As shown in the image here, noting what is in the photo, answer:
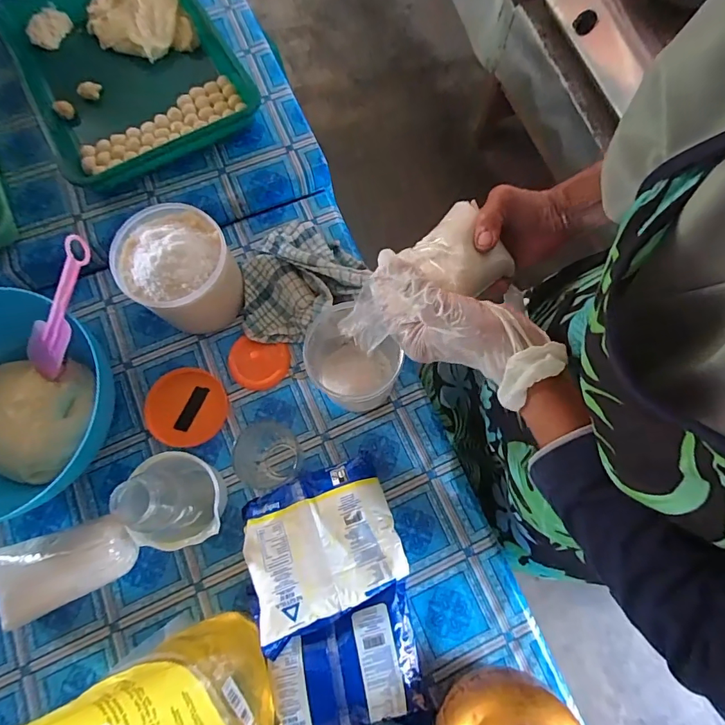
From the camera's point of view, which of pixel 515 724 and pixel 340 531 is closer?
pixel 515 724

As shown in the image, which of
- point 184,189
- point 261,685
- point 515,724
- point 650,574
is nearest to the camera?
point 650,574

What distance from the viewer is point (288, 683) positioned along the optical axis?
1.377ft

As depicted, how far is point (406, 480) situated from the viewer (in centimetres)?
52.6

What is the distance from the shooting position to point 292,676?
0.421m

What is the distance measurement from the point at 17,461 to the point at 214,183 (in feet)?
1.365

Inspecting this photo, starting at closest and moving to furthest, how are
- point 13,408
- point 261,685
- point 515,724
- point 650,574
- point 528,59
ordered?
point 650,574 → point 515,724 → point 261,685 → point 13,408 → point 528,59

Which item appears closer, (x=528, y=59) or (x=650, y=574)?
(x=650, y=574)

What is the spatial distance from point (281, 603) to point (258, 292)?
0.368 m

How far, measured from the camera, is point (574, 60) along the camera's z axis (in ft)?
3.263

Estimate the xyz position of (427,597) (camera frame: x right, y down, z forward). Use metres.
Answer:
(0.073, 0.265, 0.490)

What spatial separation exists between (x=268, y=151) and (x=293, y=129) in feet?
0.164

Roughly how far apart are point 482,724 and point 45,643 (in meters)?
0.462

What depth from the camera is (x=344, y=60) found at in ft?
5.097

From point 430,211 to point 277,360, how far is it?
1.209 metres

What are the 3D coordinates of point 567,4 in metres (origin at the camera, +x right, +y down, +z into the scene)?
(0.473, -0.826, 1.002)

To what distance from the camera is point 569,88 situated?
0.995m

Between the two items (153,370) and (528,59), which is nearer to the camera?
(153,370)

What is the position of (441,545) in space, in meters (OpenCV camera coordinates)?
(0.093, 0.214, 0.507)

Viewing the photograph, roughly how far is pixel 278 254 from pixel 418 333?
262 millimetres

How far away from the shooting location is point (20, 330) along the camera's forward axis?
1.604 feet

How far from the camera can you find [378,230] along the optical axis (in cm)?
156.2

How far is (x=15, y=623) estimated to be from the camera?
45.7cm
